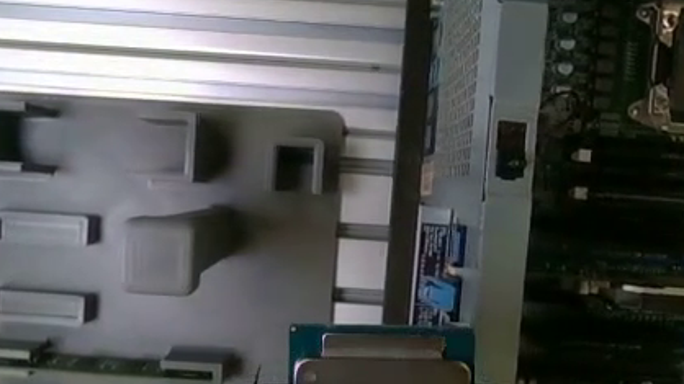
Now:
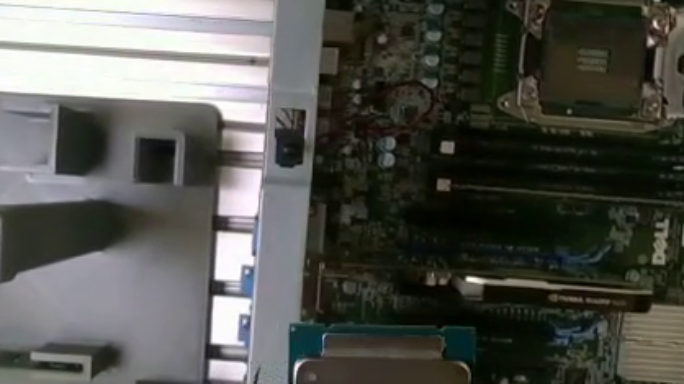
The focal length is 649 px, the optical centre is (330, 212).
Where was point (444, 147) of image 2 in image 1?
[581, 156]
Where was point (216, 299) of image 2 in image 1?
[338, 306]
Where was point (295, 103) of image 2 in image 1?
[517, 116]
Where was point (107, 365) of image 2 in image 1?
[230, 373]
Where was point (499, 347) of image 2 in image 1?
[628, 354]
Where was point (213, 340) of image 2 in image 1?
hidden
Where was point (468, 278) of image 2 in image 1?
[625, 287]
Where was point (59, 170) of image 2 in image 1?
[195, 178]
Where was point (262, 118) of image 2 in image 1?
[388, 125]
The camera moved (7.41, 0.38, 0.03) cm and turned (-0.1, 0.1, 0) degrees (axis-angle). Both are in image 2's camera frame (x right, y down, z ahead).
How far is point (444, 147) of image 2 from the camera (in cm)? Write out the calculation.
Match in image 1: (581, 156)
Lens distortion: small
Corrected for the turn = (581, 156) rotated by (0.1, -0.1, 0) degrees = (580, 155)
Disparity in x = 580 - 444 = 136 px
Pixels from centre = 580 - 330 = 250 px
Depth = (focal length · move right - pixels from centre · move ahead) / disparity = (649 · 7.41 - 250 · 0.03) / 136 = (4809.09 - 7.5) / 136 = 4801.59 / 136 = 35.3 cm
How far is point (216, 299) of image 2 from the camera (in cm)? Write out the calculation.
Match in image 1: (338, 306)
Lens distortion: small
Corrected for the turn = (338, 306) rotated by (0.1, -0.1, 0) degrees = (337, 305)
Disparity in x = 337 - 216 = 121 px
Pixels from centre = 337 - 330 = 7 px
Depth = (focal length · move right - pixels from centre · move ahead) / disparity = (649 · 7.41 - 7 · 0.03) / 121 = (4809.09 - 0.21) / 121 = 4808.88 / 121 = 39.7 cm
